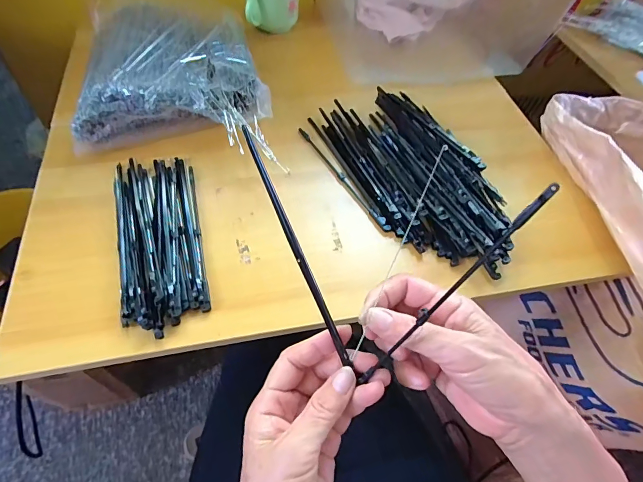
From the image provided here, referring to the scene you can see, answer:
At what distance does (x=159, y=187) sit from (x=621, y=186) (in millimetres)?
469

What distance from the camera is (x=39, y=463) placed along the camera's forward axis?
2.182ft

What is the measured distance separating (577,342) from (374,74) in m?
0.42

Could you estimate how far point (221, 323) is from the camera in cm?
31.4

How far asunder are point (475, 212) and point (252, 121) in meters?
0.25

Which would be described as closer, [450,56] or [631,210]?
[631,210]

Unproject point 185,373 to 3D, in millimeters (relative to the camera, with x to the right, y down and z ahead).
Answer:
(-291, 284, 779)

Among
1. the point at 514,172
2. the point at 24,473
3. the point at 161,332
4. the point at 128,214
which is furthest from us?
the point at 24,473

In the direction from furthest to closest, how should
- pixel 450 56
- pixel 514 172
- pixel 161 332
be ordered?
pixel 450 56, pixel 514 172, pixel 161 332

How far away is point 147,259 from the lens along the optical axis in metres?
0.33

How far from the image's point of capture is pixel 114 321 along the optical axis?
30.6 cm

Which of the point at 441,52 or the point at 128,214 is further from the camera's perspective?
the point at 441,52

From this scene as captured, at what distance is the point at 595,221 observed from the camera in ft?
1.32

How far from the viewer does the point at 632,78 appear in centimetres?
67.4

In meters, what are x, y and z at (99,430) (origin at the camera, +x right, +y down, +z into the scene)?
(-0.441, 0.375, 0.710)

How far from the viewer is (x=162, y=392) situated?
2.492 ft

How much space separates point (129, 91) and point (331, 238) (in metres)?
0.26

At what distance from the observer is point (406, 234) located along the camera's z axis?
37.5 centimetres

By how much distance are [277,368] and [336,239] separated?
158mm

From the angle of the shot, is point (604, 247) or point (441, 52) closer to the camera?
point (604, 247)

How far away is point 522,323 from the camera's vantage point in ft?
1.64

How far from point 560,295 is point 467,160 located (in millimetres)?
214

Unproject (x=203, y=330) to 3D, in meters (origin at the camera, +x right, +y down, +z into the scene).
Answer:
(-0.100, 0.075, 0.309)
